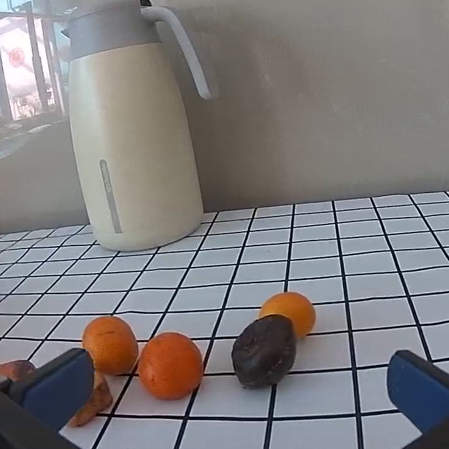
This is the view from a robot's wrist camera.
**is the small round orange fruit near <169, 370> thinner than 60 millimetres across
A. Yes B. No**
A

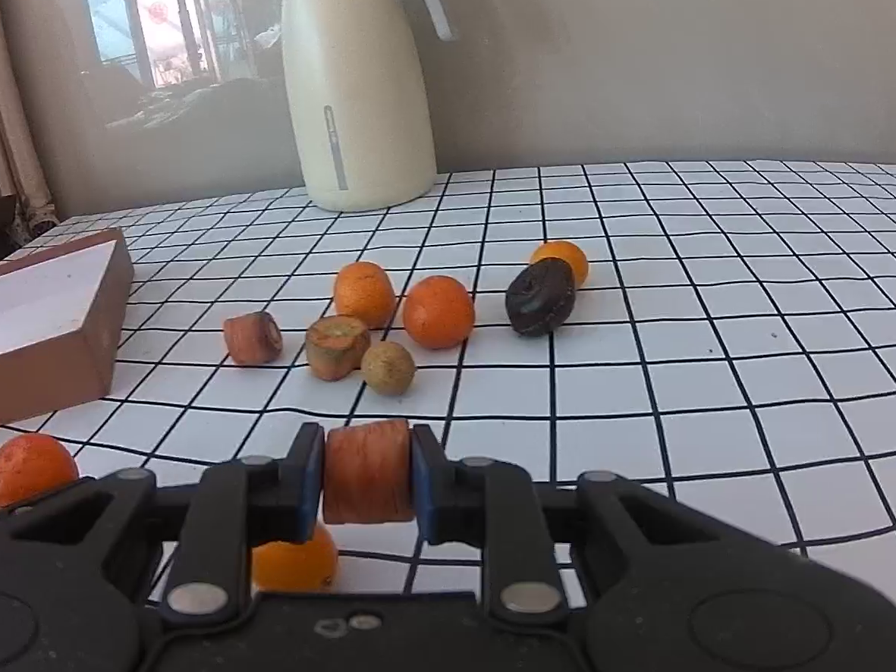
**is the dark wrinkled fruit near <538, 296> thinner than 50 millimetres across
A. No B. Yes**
B

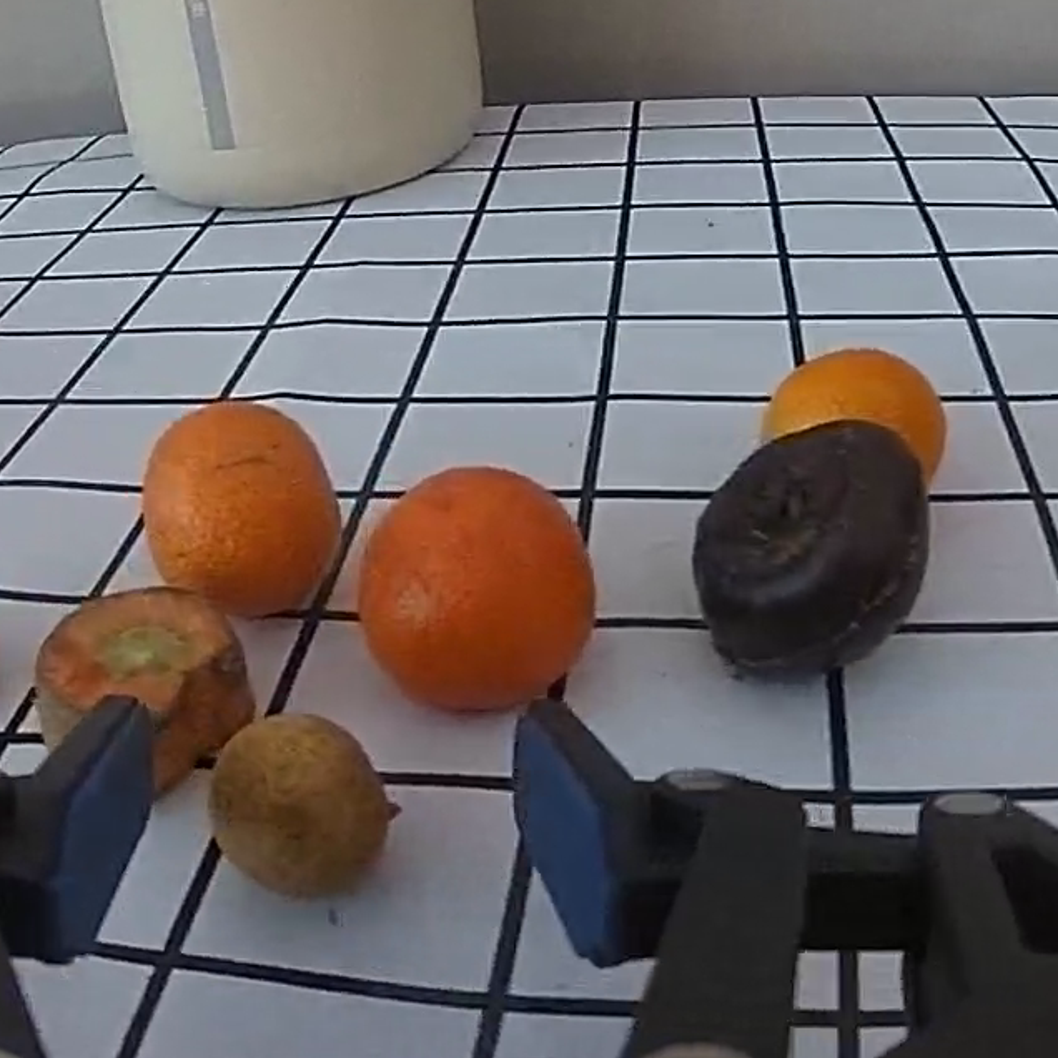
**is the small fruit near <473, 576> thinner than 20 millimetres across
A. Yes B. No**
B

